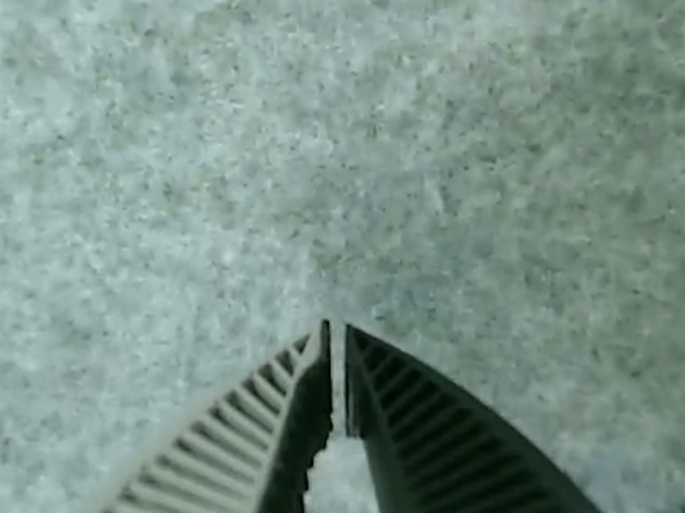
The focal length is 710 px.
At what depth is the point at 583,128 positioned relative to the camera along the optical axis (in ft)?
0.44

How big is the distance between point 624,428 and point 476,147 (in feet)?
0.21

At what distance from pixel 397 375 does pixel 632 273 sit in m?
0.06

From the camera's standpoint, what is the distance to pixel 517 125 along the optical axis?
13.5 cm

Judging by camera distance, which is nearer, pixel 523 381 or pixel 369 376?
pixel 369 376

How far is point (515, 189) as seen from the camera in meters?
0.14

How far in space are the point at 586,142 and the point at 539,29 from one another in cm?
2.3

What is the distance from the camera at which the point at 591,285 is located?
13.8 centimetres

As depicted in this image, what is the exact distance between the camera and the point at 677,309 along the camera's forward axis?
0.451 feet

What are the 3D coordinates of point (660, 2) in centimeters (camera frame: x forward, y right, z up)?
(12.9, 5.9, 4.7)

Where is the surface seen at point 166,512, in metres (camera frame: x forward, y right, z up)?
(0.084, -0.020, -0.029)

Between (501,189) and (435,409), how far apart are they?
53mm

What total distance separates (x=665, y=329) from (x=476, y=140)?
0.172 ft

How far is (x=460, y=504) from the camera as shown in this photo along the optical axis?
0.09 m

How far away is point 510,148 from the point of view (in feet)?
0.45

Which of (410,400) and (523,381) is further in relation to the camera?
(523,381)

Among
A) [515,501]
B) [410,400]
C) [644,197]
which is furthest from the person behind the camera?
[644,197]

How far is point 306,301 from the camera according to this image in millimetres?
156

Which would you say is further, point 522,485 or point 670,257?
point 670,257

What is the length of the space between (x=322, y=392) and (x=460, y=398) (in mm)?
24

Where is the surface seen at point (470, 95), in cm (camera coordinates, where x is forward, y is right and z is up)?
(13.8, 2.5, 3.2)

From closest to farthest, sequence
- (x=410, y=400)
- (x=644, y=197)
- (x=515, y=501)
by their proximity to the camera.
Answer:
(x=515, y=501) → (x=410, y=400) → (x=644, y=197)

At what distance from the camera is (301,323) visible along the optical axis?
15.7 cm
